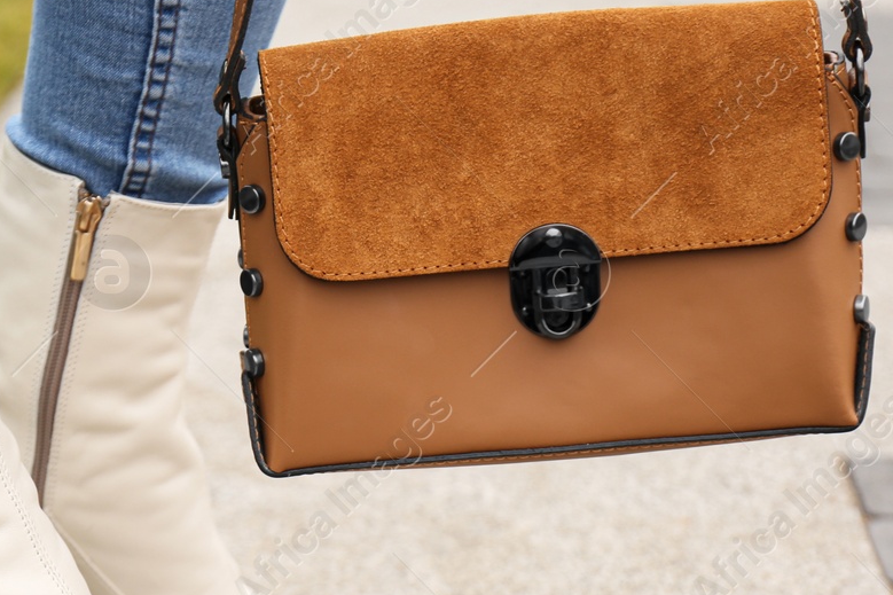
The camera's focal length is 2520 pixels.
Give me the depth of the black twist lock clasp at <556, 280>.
around 961 mm
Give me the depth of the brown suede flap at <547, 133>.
around 964 mm
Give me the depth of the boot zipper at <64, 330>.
around 1022 mm
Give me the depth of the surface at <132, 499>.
around 1057 mm
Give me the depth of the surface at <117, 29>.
around 971 mm
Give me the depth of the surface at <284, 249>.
around 959 mm
